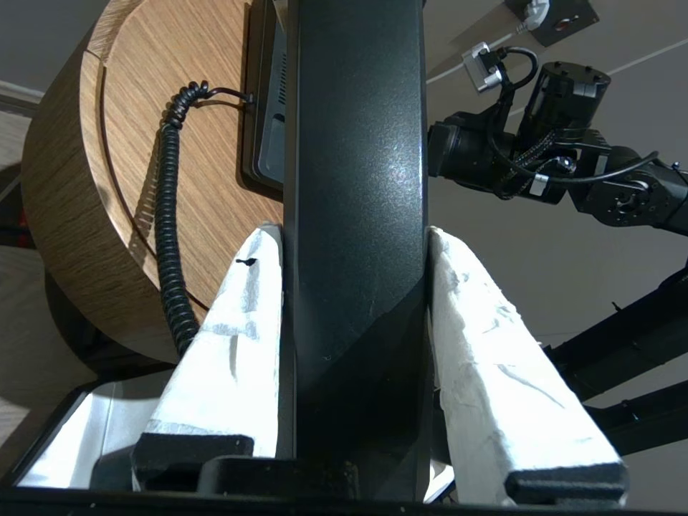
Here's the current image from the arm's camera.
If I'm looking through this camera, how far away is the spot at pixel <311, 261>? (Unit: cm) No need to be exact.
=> 10cm
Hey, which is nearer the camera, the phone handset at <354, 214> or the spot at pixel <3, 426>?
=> the phone handset at <354, 214>
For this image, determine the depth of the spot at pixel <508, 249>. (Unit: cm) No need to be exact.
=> 110cm
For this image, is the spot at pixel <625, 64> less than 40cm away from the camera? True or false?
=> false
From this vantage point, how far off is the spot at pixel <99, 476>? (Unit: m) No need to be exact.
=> 0.56m
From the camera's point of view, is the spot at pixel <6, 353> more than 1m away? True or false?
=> false
